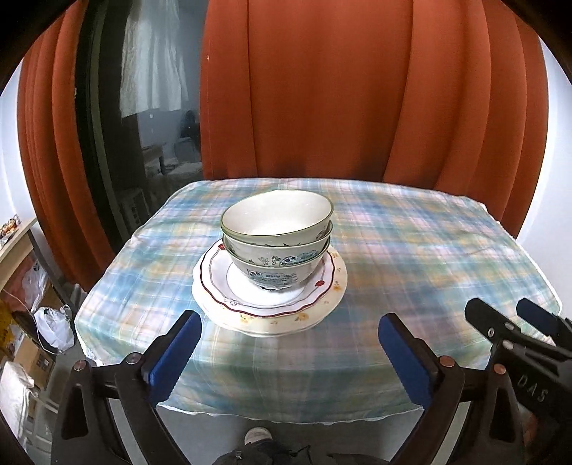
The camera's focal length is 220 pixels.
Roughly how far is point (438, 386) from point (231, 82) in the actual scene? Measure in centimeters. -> 71.4cm
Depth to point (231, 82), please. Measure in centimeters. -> 48.1cm
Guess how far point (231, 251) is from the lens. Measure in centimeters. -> 22.6cm
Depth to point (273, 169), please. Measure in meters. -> 0.682m
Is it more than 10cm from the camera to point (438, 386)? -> No
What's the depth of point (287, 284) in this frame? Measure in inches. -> 9.5in
